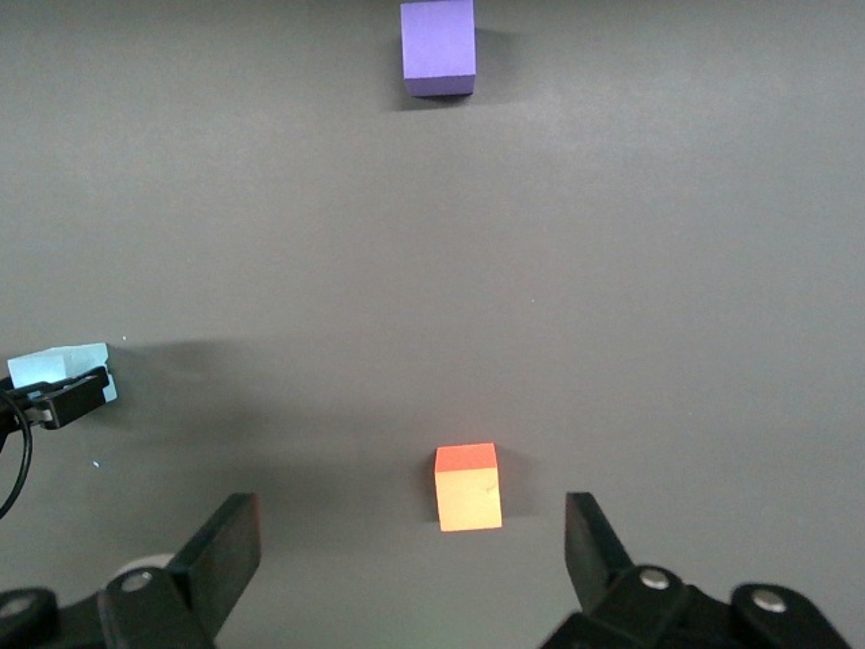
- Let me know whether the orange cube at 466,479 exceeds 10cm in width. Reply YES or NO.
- NO.
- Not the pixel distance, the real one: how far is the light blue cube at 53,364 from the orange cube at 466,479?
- Roughly 41.7cm.
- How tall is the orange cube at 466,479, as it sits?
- Roughly 6.2cm.
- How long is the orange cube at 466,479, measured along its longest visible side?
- Roughly 8.2cm.
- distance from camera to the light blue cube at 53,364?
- Roughly 50.4cm.
